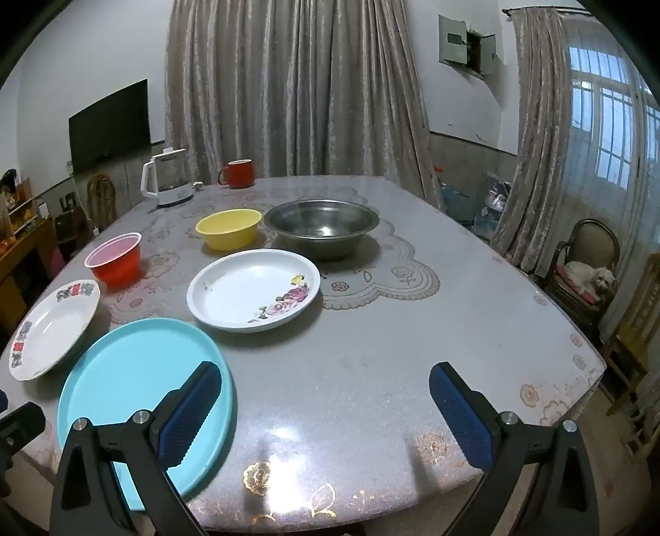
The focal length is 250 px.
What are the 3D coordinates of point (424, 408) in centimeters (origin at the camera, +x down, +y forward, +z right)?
(10.0, 18.2, 8.3)

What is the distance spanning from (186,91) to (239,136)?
0.612 m

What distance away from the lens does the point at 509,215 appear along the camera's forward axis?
1855 millimetres

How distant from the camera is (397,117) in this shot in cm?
149.5

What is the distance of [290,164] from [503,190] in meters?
2.050

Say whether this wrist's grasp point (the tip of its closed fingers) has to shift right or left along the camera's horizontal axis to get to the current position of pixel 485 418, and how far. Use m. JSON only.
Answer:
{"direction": "right", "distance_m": 0.050}

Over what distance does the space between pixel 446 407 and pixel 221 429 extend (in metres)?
0.152

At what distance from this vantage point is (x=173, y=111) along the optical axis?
132.6cm

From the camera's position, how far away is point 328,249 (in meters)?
0.343

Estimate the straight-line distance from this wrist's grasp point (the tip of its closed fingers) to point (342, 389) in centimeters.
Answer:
8.7

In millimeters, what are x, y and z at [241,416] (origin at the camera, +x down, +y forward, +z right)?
(101, 175, -65)

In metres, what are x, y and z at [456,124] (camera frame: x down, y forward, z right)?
(-1.578, 1.825, 1.281)

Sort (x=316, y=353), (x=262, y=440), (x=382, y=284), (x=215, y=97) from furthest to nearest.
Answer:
(x=215, y=97), (x=382, y=284), (x=316, y=353), (x=262, y=440)

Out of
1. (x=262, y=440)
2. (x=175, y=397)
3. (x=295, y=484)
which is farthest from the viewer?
(x=262, y=440)

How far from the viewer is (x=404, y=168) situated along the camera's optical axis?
1642mm

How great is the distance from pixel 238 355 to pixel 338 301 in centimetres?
12.9

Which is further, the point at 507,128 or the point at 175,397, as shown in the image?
the point at 507,128

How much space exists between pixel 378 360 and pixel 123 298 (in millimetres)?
356

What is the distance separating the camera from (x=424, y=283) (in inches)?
12.85

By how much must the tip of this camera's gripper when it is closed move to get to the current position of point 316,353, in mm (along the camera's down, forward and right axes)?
(24, 102, -9)

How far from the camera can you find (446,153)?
1.975m

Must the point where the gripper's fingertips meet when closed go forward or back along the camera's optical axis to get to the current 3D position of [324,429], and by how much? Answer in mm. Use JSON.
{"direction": "forward", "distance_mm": 41}

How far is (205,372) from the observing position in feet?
0.291

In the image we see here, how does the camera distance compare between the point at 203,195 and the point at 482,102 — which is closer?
the point at 203,195

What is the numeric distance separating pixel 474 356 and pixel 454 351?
24 millimetres

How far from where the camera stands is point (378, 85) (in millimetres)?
1409

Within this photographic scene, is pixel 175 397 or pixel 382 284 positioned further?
pixel 382 284
